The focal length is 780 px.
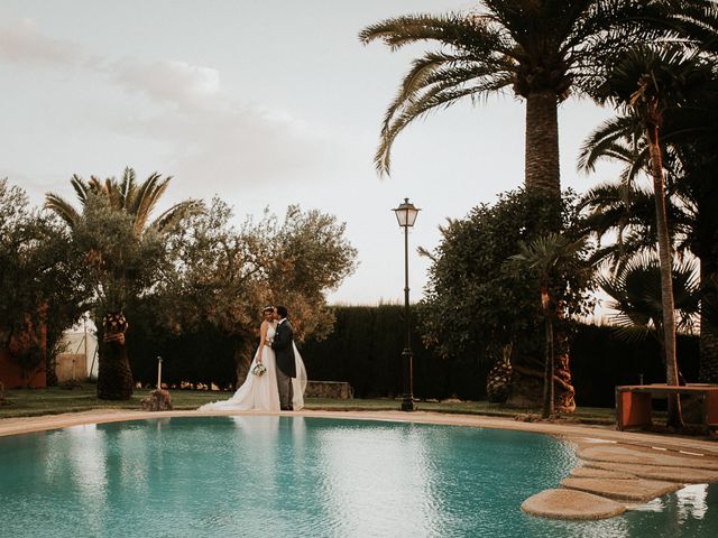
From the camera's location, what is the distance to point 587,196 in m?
19.1

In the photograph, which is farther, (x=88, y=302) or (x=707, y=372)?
(x=88, y=302)

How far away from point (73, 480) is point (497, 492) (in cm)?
450

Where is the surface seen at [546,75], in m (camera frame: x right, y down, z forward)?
(4.25, -4.38, 17.62)

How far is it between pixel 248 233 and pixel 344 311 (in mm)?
4361

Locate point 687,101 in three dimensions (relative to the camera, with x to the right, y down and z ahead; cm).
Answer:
(660, -337, 1566)

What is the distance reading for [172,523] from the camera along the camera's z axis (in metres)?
6.22

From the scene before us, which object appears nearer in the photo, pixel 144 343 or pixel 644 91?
pixel 644 91

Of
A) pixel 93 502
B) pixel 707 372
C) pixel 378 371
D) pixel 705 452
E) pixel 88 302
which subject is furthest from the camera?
pixel 378 371

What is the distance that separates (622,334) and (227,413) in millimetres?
9961

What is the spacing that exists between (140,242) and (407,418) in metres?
9.16

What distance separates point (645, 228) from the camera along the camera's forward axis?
1850 centimetres

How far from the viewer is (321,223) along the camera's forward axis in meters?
23.8

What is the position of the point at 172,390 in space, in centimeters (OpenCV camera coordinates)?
(-649, 423, 2705)

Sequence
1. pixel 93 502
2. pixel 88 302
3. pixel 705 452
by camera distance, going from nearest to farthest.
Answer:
pixel 93 502
pixel 705 452
pixel 88 302

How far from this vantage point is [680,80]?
40.4 feet

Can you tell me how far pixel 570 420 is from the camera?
49.2 feet

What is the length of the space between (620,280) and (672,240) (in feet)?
7.83

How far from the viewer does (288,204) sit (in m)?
23.8

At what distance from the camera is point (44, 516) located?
6531 mm

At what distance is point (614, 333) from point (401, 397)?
23.8 feet

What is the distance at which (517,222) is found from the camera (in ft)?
56.2

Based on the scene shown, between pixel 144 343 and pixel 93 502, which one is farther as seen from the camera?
pixel 144 343
